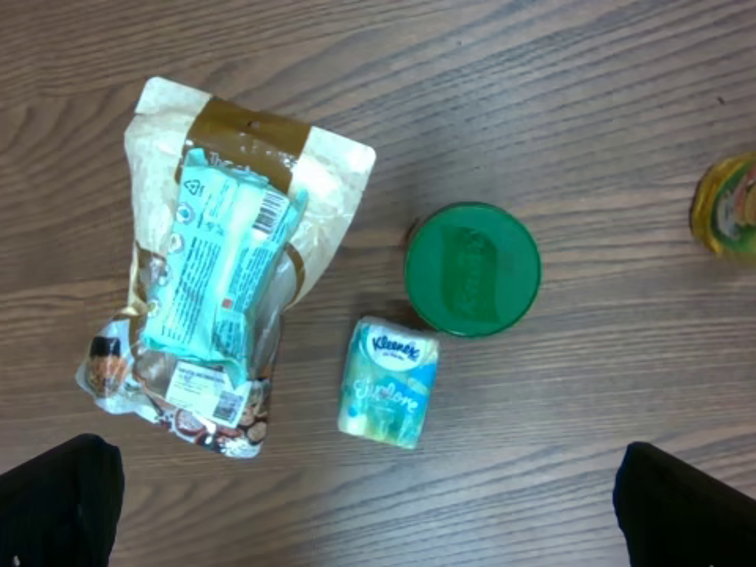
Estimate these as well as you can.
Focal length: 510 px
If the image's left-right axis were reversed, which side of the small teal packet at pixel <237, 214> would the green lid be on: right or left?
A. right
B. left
B
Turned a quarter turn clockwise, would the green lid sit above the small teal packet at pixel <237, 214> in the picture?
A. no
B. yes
A
